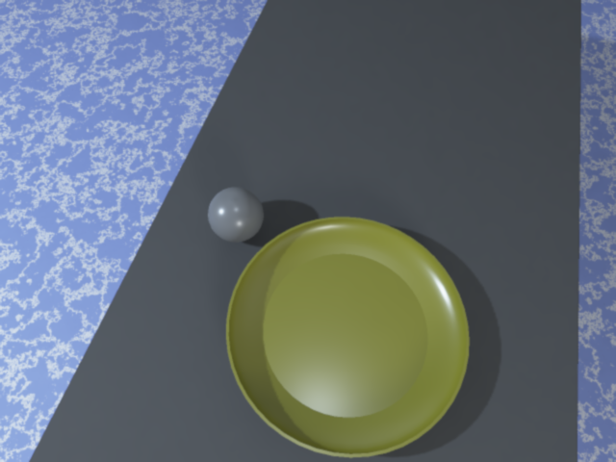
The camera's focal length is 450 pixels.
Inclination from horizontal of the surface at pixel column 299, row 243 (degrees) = 32
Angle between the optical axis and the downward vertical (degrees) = 28
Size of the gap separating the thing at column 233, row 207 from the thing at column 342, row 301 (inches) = 0.8
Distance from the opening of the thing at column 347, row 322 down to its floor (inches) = 1.0
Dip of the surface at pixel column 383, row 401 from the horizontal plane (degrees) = 0
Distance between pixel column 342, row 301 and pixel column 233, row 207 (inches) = 6.6
